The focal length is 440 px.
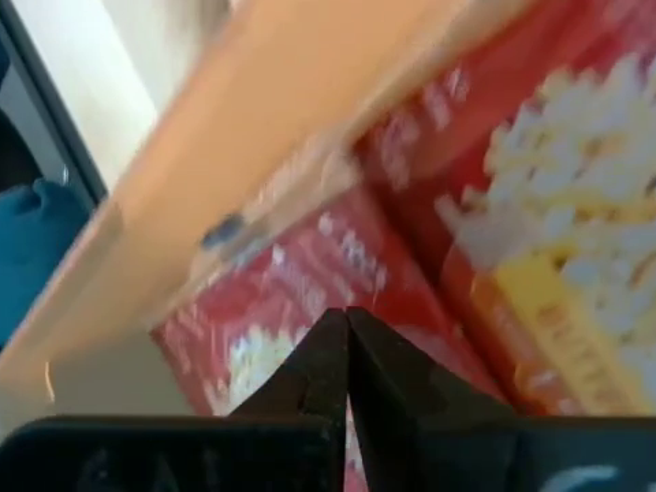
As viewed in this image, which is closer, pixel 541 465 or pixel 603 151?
pixel 541 465

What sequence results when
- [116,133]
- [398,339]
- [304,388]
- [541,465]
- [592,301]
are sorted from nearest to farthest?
[541,465], [304,388], [398,339], [592,301], [116,133]

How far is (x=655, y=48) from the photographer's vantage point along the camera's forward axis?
0.305 ft

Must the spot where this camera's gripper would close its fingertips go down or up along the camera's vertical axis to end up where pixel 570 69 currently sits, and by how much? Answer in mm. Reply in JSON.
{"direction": "up", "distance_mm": 58}

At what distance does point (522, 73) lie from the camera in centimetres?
10.4

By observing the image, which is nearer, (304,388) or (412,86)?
(304,388)

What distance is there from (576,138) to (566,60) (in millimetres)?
17

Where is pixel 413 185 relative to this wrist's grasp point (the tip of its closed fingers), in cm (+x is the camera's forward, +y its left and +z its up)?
(1.1, -2.0, 3.5)

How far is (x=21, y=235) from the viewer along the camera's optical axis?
0.427 m

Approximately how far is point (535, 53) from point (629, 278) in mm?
55

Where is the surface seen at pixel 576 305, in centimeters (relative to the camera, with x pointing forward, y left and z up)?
(10.9, -5.9, -1.4)

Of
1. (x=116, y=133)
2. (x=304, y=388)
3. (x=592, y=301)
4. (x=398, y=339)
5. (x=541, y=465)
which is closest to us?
(x=541, y=465)

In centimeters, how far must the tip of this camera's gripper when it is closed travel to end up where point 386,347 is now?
2.9

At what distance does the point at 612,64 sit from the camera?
0.097 meters

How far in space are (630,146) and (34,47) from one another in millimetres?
211

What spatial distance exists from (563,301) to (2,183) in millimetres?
729

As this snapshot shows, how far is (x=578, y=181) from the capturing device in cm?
10.4

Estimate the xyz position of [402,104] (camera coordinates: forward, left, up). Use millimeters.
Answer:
(118, -19, 37)

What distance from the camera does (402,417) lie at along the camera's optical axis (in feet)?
0.211

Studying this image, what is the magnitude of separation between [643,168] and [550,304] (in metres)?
0.036

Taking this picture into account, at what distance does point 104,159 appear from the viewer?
0.176 meters

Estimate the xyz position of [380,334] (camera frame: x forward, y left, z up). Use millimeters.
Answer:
(88, -10, -17)

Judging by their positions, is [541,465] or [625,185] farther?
[625,185]

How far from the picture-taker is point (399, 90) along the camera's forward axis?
11.7cm

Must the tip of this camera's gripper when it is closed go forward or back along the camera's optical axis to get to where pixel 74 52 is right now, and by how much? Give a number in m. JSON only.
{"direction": "forward", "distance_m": 0.057}

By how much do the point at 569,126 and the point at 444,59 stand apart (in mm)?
33

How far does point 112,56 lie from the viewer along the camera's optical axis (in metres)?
0.158
